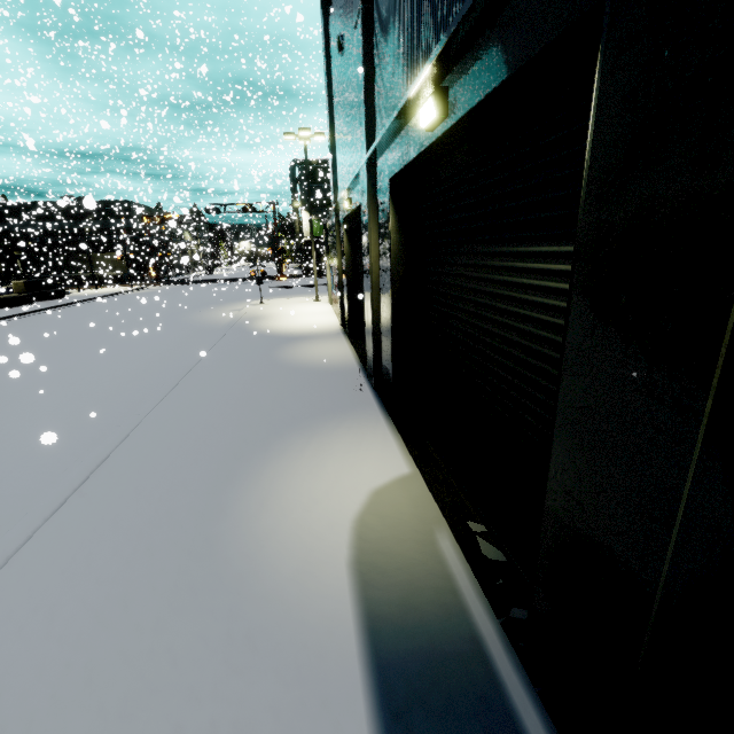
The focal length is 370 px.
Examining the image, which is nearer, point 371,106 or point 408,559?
point 408,559

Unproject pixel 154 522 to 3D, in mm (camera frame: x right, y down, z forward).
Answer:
(-2692, 1967, 4645)

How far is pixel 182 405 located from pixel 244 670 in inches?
253

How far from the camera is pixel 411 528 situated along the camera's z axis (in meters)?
4.38

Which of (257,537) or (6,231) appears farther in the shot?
(6,231)

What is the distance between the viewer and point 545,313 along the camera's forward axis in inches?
120

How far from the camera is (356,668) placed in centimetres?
294

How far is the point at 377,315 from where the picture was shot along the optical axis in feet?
27.0

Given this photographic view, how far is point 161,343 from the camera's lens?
15.7 metres

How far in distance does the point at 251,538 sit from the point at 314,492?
1.04 m

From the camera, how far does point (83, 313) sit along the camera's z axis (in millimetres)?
25453

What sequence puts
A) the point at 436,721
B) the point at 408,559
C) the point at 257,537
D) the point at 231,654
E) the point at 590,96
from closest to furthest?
the point at 590,96 → the point at 436,721 → the point at 231,654 → the point at 408,559 → the point at 257,537

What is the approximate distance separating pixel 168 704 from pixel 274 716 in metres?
0.82

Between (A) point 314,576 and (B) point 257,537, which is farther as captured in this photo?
(B) point 257,537

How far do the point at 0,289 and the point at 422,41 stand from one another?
502 inches

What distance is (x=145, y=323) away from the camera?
20.5 metres

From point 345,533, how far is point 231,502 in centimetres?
171

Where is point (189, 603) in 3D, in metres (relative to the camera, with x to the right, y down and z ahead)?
(-1.71, 2.28, 3.54)

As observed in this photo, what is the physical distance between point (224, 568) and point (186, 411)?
4890mm

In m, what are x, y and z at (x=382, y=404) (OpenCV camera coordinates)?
(0.34, 0.81, 7.95)

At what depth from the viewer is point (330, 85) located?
13562 millimetres

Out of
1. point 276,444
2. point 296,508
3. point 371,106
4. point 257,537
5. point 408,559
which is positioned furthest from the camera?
point 371,106

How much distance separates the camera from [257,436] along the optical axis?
22.1 feet
